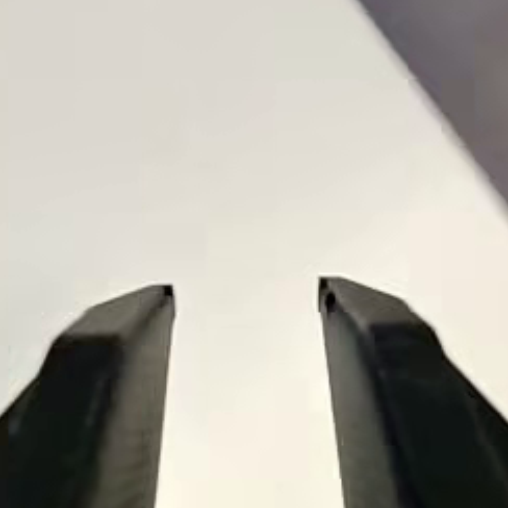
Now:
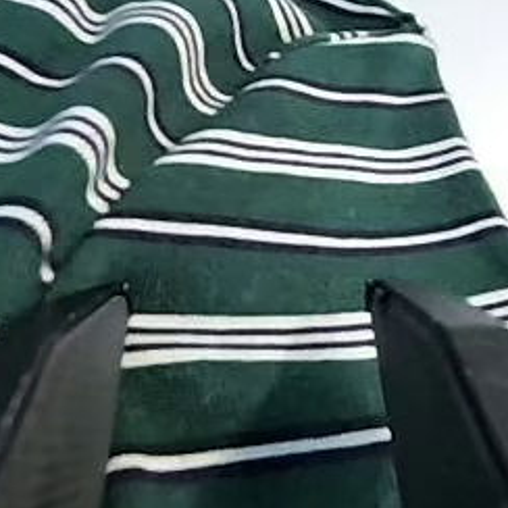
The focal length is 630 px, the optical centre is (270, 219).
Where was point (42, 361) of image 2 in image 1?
on the gripper
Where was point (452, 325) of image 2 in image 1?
on the gripper
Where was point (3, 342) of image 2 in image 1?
on the gripper
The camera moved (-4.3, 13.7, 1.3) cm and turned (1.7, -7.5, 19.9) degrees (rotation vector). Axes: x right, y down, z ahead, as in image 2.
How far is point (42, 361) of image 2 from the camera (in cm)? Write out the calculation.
Same point in image 1: it moves with the camera, so can't triangulate
Estimated depth ≈ 7.2 cm
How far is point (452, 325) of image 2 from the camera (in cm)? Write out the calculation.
Same point in image 1: it moves with the camera, so can't triangulate
Estimated depth ≈ 7.7 cm
